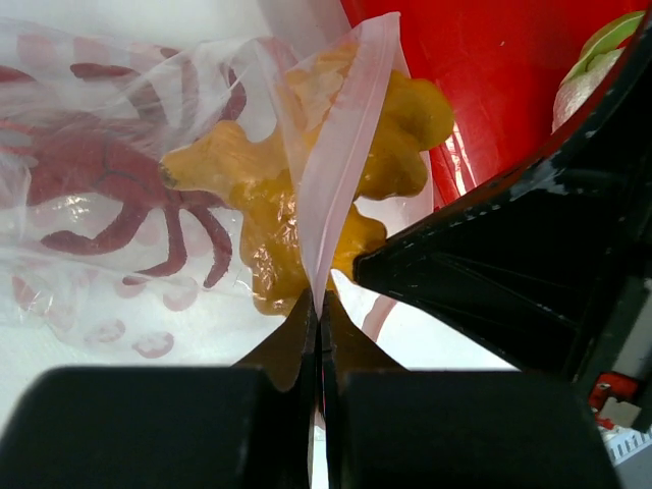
> Compute the depth of the pink zipper at (341,173) in camera coordinates. Report lengths in cm. No need to be exact. Number only.
15
> What depth would a depth sensor at the camera report for point (115,310)? Report lengths in cm. No need to be exact. Number only.
33
> Distance of point (19,339) from the lens? Report lengths in cm. No need to be exact. Number only.
32
> Okay, how far behind point (420,257) does point (339,21) sit? Report lengths in cm. No need to be exact. Number only.
18
> Estimate the camera's range to point (87,357). Report lengths in cm. No need to be exact. Number only.
33
